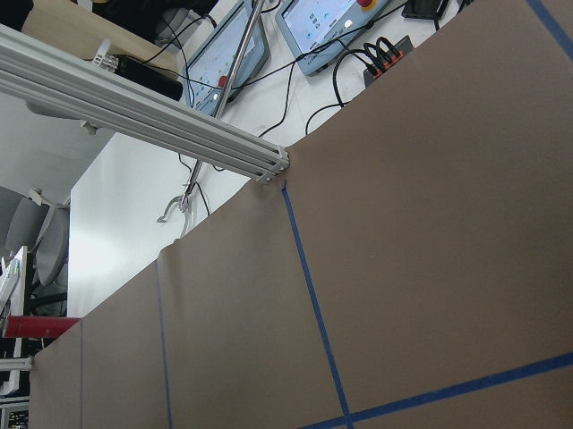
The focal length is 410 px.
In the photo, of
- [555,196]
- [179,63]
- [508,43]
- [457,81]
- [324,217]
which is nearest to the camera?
[555,196]

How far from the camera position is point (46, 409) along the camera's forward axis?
3.882 ft

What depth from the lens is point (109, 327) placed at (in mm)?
1002

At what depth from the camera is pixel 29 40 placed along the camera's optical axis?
407 mm

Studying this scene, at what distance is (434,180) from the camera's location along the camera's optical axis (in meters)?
0.490

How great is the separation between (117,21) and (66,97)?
3.838ft

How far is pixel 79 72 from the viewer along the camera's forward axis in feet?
1.431

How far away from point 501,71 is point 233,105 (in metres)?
0.669

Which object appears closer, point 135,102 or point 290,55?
point 135,102

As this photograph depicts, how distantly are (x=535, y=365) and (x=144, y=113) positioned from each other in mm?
497

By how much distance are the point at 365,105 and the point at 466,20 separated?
157 mm

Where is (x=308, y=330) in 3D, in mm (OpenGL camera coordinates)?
(29, -163, -577)

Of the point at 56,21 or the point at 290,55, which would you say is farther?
the point at 56,21

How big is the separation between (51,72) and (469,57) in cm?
46.5

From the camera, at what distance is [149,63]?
3.872ft

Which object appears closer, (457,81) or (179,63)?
(457,81)

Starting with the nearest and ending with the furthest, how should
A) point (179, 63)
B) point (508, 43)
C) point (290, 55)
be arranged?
point (508, 43), point (290, 55), point (179, 63)

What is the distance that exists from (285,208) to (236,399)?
309 millimetres

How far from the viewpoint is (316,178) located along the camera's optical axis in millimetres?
621

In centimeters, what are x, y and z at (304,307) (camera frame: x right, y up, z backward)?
(2.5, -13.4, -59.0)

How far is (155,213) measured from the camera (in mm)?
1170

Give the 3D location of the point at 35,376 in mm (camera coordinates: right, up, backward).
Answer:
(-796, -518, -1301)

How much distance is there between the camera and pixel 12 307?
6.441 ft
